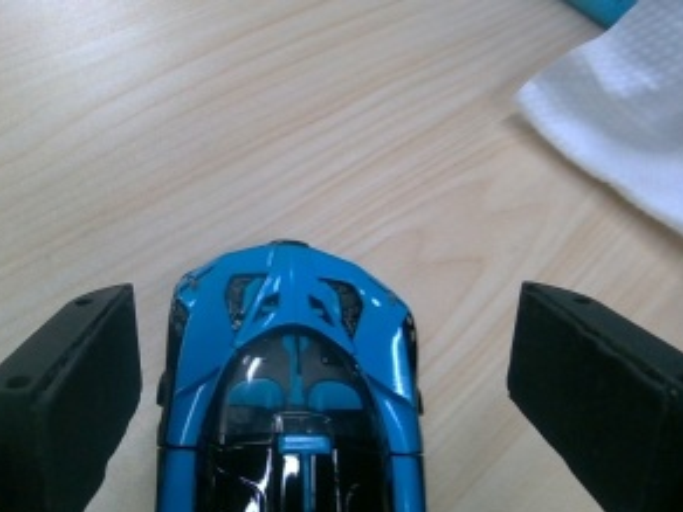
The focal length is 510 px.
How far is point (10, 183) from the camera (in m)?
0.168
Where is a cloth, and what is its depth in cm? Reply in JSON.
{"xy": [649, 104], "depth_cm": 18.5}
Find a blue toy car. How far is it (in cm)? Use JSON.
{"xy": [291, 473], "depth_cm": 11.1}
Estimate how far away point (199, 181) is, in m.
0.179
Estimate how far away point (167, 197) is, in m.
0.174
